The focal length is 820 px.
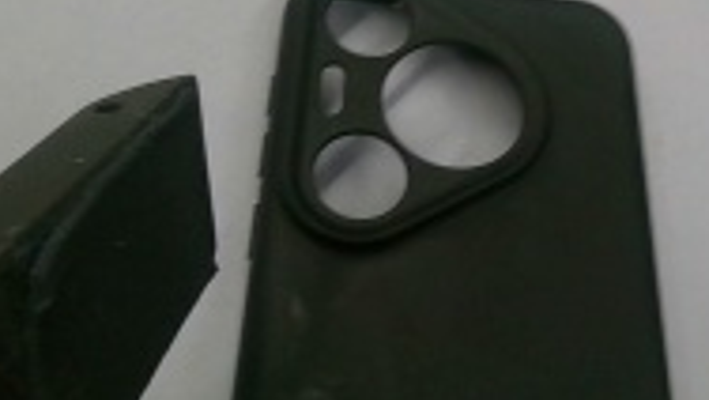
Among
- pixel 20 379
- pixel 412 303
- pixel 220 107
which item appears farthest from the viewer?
pixel 220 107

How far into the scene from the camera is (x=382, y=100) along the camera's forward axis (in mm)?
176

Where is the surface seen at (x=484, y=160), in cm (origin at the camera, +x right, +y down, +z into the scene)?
(2.8, -0.8, 17.3)

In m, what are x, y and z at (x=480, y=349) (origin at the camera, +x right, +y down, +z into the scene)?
(0.023, 0.026, 0.146)

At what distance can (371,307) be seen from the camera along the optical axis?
5.80 inches

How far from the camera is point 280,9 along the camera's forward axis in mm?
183

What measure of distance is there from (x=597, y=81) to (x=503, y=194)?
0.119 ft

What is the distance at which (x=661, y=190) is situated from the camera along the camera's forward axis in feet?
0.567

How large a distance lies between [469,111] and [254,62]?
4.7 cm

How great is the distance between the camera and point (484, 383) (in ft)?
0.472

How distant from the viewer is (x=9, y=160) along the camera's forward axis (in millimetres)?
165

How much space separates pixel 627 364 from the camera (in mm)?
147

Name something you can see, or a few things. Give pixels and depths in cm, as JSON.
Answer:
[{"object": "case", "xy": [454, 296], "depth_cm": 14.9}]

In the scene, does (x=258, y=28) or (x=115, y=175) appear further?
(x=258, y=28)

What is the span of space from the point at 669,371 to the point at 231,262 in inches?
3.42

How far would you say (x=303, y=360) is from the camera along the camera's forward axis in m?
0.144

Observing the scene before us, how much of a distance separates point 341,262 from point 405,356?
2.0 centimetres

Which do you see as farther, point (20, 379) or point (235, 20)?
point (235, 20)
